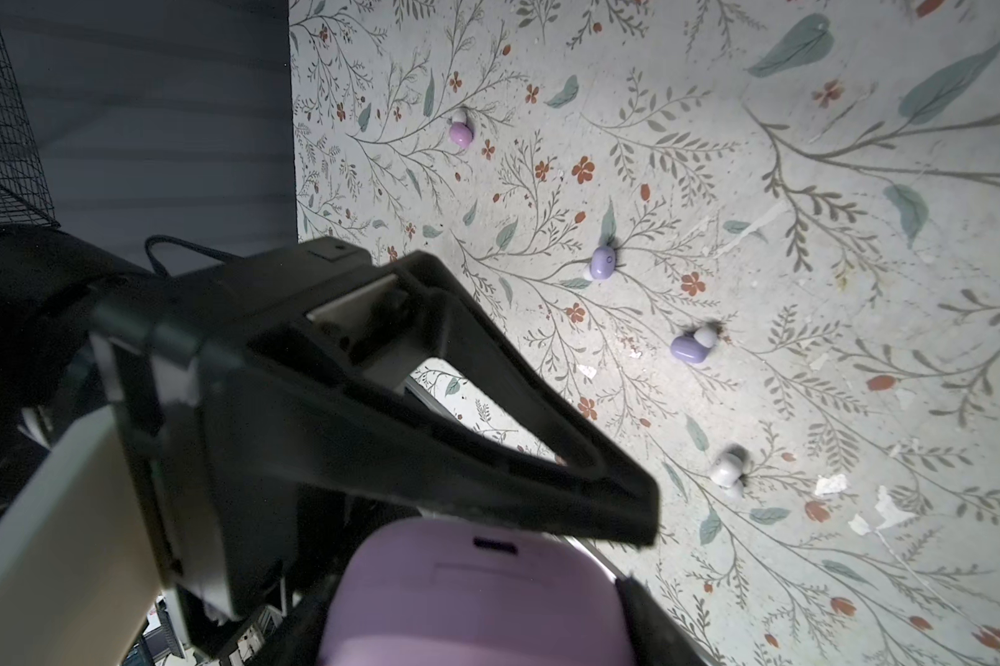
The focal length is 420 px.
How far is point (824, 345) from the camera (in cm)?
22.3
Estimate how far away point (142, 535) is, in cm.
9.2
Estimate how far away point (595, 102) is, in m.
0.275
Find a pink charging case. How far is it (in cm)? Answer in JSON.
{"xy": [478, 642], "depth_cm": 6.7}
